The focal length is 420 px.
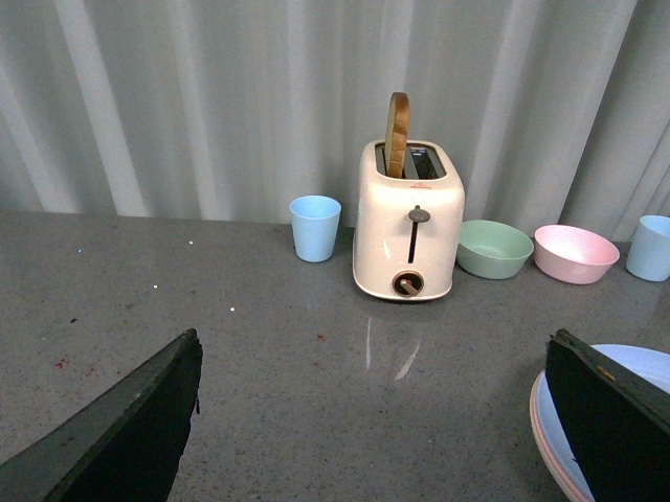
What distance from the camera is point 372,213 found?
1.670 feet

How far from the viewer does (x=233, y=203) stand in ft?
2.548

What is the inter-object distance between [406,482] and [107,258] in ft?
1.802

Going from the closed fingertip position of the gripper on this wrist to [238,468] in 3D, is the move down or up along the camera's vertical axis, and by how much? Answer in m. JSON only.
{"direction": "down", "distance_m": 0.164}

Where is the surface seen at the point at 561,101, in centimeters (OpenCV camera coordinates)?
(34.2, -23.4, 62.3)

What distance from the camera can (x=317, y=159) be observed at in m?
0.715

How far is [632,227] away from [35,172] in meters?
1.054

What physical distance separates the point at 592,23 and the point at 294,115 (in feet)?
1.425

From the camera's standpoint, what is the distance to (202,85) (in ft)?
2.096

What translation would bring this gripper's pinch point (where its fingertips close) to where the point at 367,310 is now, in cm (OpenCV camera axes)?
(3.6, 5.0, 46.1)

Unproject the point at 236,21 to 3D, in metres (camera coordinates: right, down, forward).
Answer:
(-0.146, -0.349, 0.613)

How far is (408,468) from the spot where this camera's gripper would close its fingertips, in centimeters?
32.0

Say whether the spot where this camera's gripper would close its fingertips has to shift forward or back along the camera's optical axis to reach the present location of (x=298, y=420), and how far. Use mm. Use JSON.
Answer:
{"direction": "forward", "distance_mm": 306}

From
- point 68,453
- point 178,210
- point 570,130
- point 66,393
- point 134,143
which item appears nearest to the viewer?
point 68,453

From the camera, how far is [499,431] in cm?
40.4

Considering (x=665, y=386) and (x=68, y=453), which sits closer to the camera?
(x=68, y=453)

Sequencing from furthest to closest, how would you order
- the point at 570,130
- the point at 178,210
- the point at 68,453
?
1. the point at 178,210
2. the point at 570,130
3. the point at 68,453

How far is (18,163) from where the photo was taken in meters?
0.739

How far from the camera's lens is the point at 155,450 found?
3.06 inches

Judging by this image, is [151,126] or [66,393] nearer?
[66,393]

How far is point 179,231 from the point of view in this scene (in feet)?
2.429

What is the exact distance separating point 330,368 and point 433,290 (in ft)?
0.585

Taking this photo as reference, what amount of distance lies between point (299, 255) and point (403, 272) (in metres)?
0.198

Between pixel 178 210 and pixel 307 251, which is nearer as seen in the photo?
pixel 307 251

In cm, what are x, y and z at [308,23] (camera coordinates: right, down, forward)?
(-3.8, -33.5, 59.5)

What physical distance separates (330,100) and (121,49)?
12.97 inches

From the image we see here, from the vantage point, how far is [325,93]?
66.3 cm
